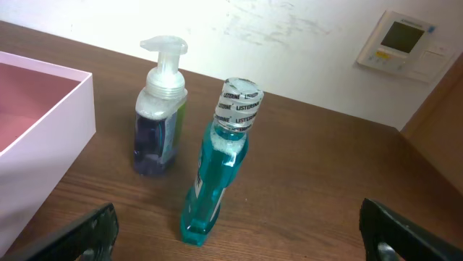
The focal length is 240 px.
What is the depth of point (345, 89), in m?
0.630
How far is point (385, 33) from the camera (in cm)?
54.6
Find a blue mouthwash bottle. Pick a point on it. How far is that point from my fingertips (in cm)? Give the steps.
Where the fingertips would meet: pixel (228, 216), depth ≈ 9.5 cm
Blue mouthwash bottle: pixel (224, 148), depth ≈ 18.4 cm
Forward = object depth - fingertip depth = 18.4 - 9.5 = 8.9 cm
Right of the fingertips ≈ -0.4 cm
Down from the fingertips ≈ -2.0 cm
Total distance = sqrt(forward^2 + right^2 + down^2) = sqrt(8.9^2 + (-0.4)^2 + (-2.0)^2) = 9.1 cm
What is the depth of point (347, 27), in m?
0.543
